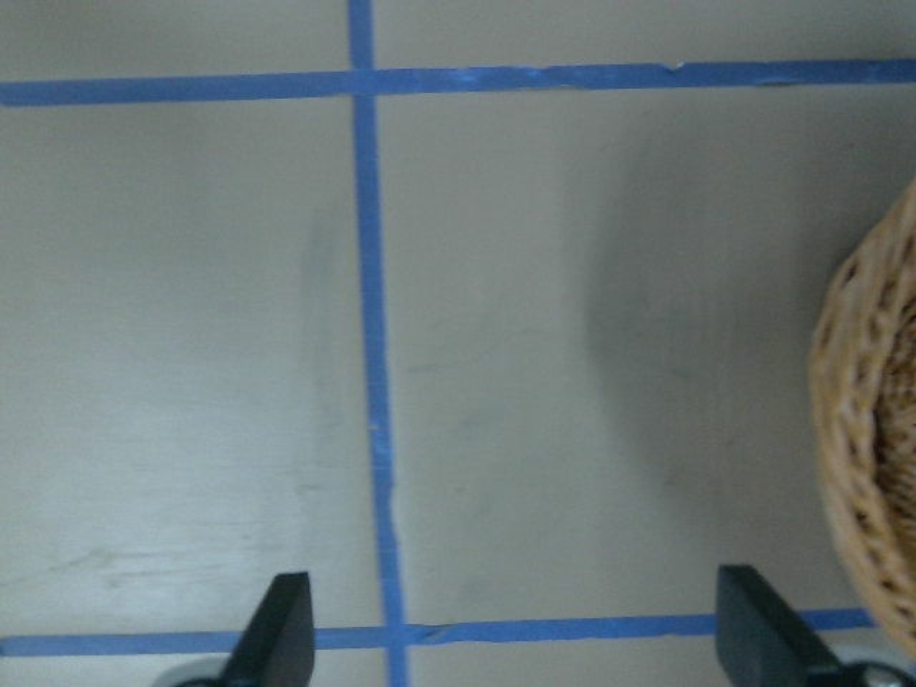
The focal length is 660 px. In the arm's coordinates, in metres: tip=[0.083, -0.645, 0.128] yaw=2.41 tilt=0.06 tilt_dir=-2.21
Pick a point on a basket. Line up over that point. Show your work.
Basket: pixel (863, 354)
Going straight down, the gripper lands at: (492, 468)
Offset right in the picture ≈ 0.116 m
Offset up in the picture ≈ 0.052 m
Picture right, in the arm's axes = (cos(yaw), sin(yaw)) = (cos(2.41), sin(2.41)) = (-0.744, 0.668)
Picture up, in the arm's axes = (-sin(yaw), cos(yaw)) = (-0.668, -0.744)
Move = offset right × picture right + offset up × picture up = 0.116 × (-0.744, 0.668) + 0.052 × (-0.668, -0.744) = (-0.121, 0.039) m
Goal = tip + move = (0.083, -0.645) + (-0.121, 0.039) = (-0.038, -0.606) m
Distance to move = √((-0.121)² + 0.039²) = 0.127 m
Lined up before the move (within 0.02 m)? 0.127 ≥ 0.02, so no
